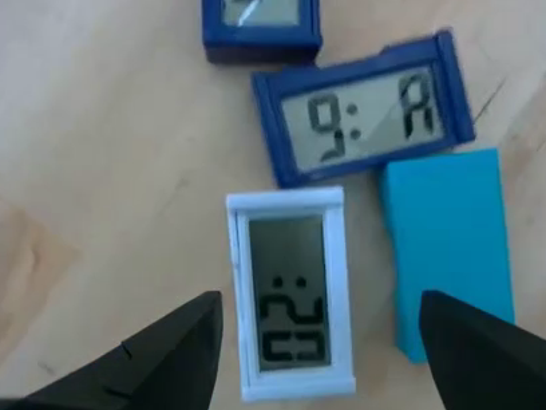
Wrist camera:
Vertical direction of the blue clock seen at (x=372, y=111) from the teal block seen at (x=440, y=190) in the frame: up
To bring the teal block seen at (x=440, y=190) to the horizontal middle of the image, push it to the left.
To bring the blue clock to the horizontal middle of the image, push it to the left.
